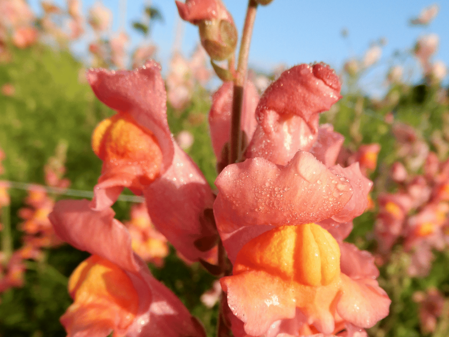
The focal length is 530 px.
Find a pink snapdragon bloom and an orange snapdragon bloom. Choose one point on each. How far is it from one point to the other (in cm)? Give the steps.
Pink snapdragon bloom: pixel (150, 159), depth ≈ 11.1 cm
Orange snapdragon bloom: pixel (298, 283), depth ≈ 9.3 cm
Difference in the image plane ≈ 3.7 cm
Depth difference = 11.1 - 9.3 = 1.8 cm
Total distance = sqrt(difference in the image plane^2 + depth difference^2) = sqrt(3.7^2 + 1.8^2) = 4.1 cm
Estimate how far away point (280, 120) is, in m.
0.101
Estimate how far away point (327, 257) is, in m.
0.092
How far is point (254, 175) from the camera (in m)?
0.087
